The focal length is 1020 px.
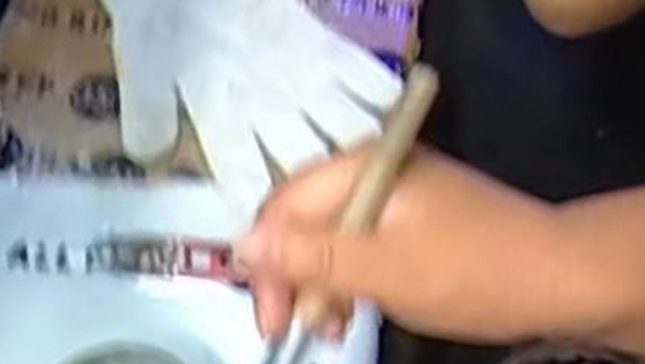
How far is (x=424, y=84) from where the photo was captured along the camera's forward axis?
1.090 feet

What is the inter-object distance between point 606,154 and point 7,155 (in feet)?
1.52

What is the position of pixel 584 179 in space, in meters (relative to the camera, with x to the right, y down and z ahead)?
(0.219, -0.002, 0.838)

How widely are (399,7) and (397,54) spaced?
1.66 inches

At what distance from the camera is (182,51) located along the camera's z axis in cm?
62.1

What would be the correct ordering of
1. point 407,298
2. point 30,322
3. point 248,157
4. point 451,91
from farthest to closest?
1. point 451,91
2. point 248,157
3. point 30,322
4. point 407,298

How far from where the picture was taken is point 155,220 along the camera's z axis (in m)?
0.57

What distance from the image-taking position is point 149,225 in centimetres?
56.9

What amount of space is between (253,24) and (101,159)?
0.410 feet

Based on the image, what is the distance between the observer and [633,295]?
1.151 ft

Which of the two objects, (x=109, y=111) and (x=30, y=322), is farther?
(x=109, y=111)

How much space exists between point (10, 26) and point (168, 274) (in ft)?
0.64

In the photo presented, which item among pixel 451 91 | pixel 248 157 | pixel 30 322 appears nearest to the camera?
pixel 30 322

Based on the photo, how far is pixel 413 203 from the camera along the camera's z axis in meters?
0.34

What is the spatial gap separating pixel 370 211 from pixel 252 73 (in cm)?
29.4

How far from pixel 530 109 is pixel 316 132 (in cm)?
27.0

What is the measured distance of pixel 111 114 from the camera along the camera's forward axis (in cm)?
60.2

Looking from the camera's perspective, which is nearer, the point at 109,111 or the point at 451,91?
the point at 109,111

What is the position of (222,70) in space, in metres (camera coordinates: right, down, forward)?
(-0.059, -0.066, 0.616)

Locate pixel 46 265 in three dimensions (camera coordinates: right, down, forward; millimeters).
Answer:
(-146, 44, 555)

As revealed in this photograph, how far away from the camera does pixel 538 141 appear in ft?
2.73

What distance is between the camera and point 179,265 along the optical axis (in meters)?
0.55

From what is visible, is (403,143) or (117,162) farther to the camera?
(117,162)
